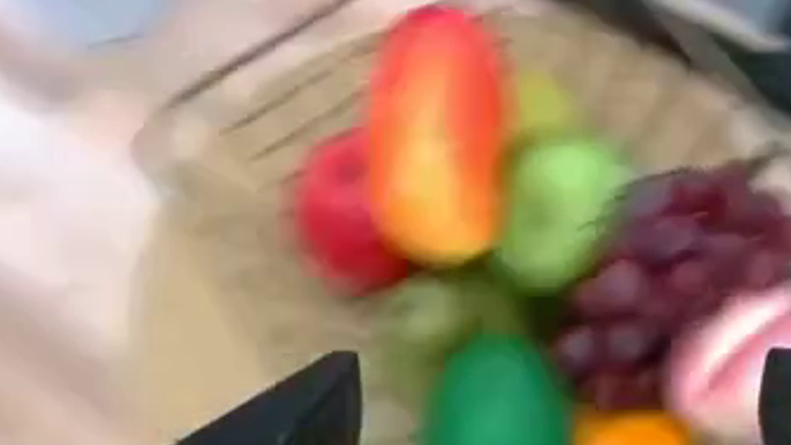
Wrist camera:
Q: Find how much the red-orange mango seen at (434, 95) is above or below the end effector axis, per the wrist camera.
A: 0.4 cm up
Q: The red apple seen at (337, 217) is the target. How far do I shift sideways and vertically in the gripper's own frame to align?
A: 8.3 cm left, 5.4 cm down
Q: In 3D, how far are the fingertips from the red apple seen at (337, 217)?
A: 26.1 cm
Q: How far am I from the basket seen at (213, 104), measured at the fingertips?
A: 40.6 cm
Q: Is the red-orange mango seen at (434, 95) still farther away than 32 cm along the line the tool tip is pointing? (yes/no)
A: no
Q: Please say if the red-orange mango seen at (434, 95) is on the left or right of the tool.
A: left
